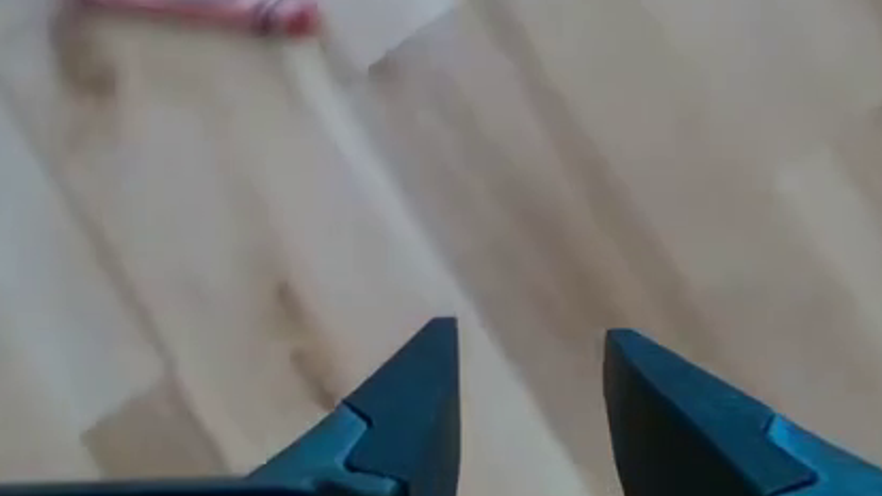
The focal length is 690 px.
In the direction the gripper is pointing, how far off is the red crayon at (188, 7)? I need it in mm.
124 mm or so.
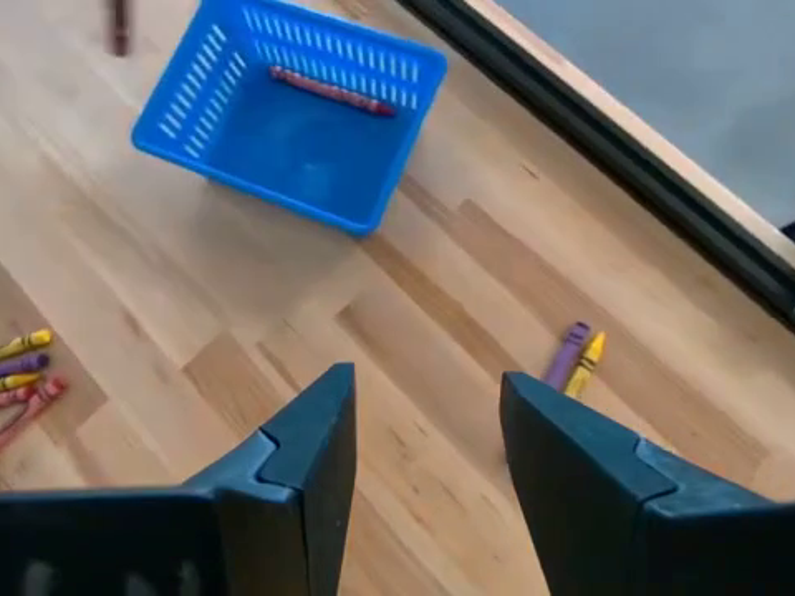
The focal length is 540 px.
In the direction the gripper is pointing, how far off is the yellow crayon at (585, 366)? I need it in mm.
180 mm or so.
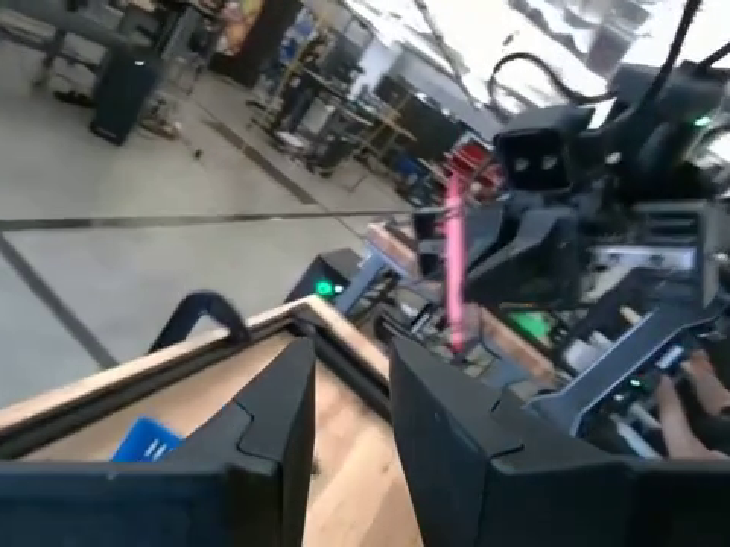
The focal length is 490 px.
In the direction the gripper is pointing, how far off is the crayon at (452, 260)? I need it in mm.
152 mm or so.
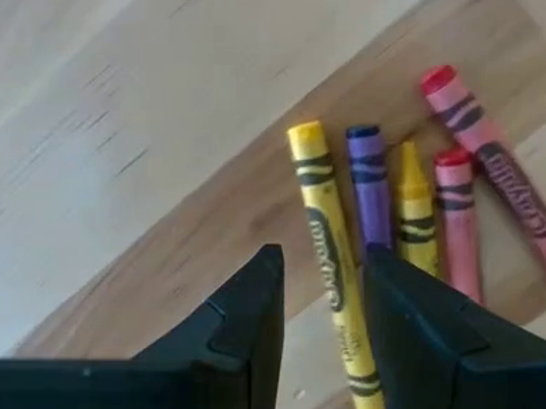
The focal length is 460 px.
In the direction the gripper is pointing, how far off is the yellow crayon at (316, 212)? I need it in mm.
9 mm or so.
